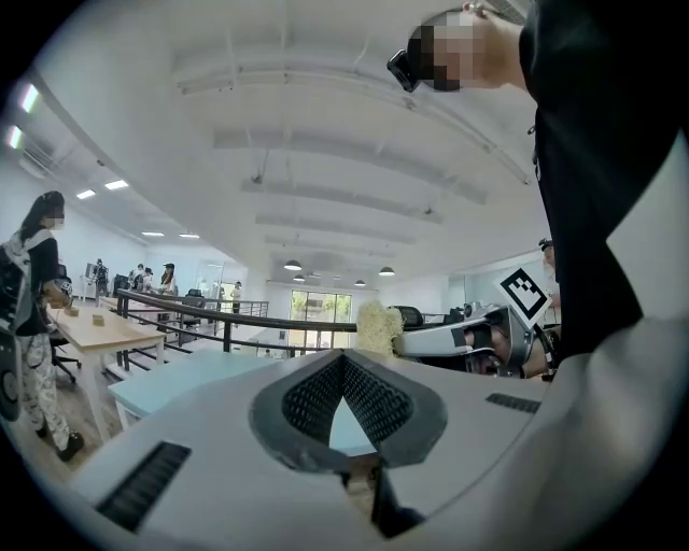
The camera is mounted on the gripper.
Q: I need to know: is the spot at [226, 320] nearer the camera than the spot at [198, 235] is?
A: yes
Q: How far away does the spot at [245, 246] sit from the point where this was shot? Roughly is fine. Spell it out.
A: four hundred sixty-three centimetres
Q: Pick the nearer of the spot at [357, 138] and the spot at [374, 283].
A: the spot at [357, 138]
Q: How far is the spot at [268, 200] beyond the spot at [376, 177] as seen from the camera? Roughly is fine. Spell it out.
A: seventy-eight centimetres
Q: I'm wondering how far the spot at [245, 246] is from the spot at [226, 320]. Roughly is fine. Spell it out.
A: four hundred twenty centimetres
